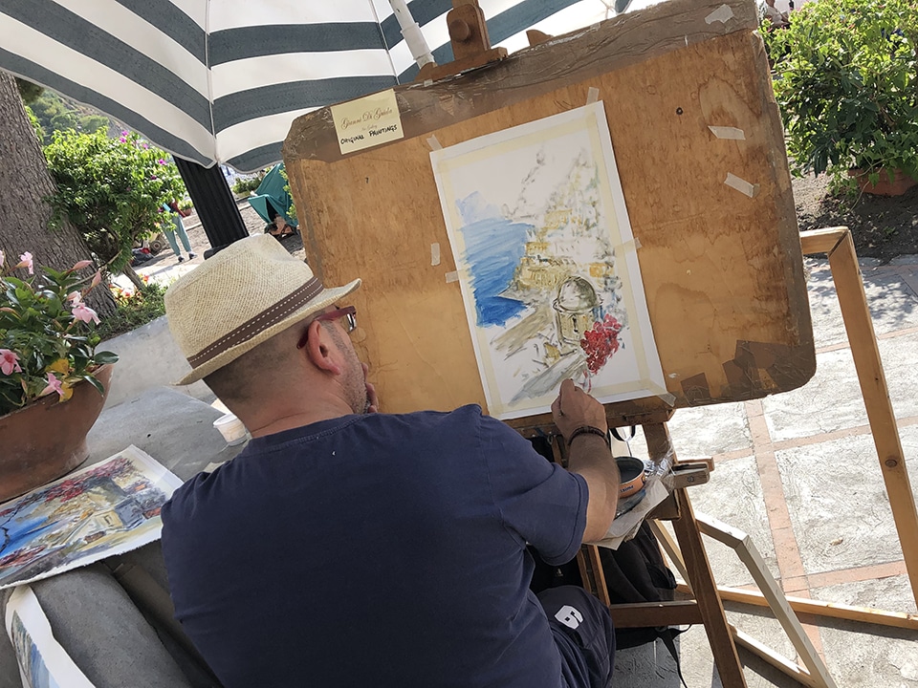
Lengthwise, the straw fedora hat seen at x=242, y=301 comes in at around 0.28 m.
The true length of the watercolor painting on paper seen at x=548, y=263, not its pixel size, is 0.47 m.
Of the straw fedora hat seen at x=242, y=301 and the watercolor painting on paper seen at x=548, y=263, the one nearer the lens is the straw fedora hat.
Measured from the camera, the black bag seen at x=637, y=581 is 2.13 m away.
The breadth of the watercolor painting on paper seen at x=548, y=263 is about 0.30 m.
